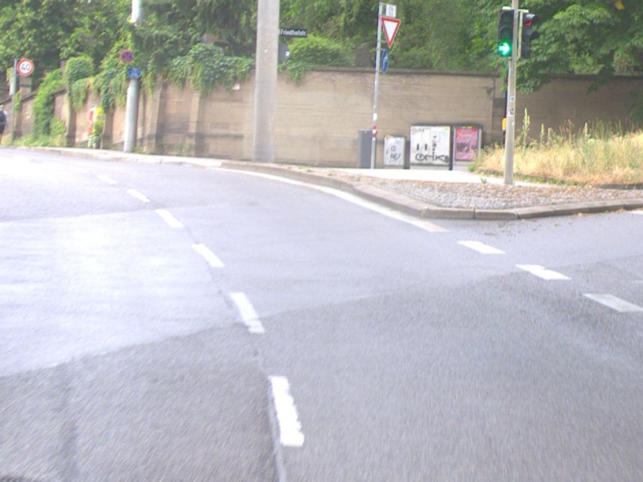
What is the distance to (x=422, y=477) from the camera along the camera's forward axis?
35.2 feet

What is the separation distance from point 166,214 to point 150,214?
0.25m

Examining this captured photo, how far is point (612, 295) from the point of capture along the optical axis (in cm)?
2060

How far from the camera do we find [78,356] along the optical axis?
50.0ft

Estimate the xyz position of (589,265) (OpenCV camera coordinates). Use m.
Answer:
(2.64, 0.24, 23.33)

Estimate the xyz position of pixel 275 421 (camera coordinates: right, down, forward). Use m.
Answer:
(-0.24, 0.93, 12.48)

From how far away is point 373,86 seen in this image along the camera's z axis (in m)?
67.7

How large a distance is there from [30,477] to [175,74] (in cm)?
6073

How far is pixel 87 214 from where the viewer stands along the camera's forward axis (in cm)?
2848

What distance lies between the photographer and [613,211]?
103 feet

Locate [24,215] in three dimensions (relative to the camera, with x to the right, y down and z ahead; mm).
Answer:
(-3487, -301, 28085)

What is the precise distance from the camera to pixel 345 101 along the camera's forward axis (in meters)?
67.9

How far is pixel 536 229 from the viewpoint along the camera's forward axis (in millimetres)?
28151

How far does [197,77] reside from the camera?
6954cm
